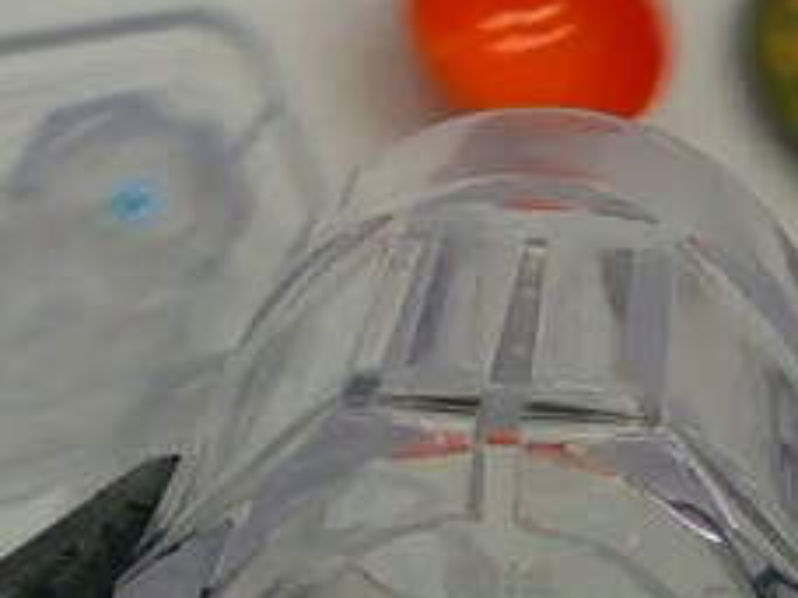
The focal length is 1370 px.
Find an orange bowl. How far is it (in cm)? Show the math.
Position in the image: (533, 8)
Edges: (407, 1), (659, 12)
Size in the image = √((659 - 407)² + (12 - 1)²) = 252 px
True size ≈ 10.6 cm
Distance from the camera = focal length × true size / size in the image = 1370 × 10.6 / 252 = 57.6 cm
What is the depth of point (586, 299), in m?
0.118
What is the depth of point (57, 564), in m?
0.110
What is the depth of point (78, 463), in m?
0.453
